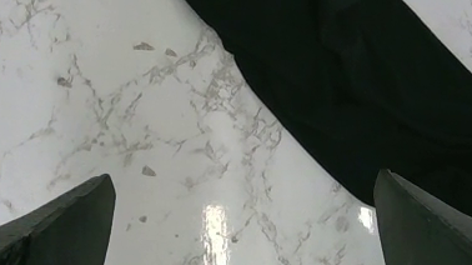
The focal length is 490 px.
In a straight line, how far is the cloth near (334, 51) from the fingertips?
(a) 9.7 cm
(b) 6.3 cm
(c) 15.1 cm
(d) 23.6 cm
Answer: d
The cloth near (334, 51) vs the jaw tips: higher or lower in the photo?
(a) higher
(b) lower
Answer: a
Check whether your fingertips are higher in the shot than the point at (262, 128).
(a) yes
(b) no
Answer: b
